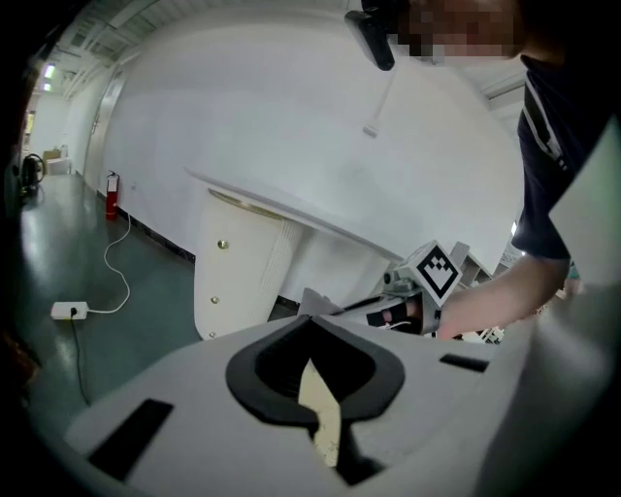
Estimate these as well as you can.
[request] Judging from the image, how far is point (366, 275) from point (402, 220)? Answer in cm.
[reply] 43.3 cm.
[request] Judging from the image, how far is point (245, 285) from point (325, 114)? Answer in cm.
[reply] 98.5 cm.
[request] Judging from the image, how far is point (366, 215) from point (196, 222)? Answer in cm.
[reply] 116.8 cm.
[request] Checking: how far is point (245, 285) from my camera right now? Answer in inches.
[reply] 17.8 in.
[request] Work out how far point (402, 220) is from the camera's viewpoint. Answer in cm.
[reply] 85.0 cm.
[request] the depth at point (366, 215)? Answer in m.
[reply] 0.852 m.
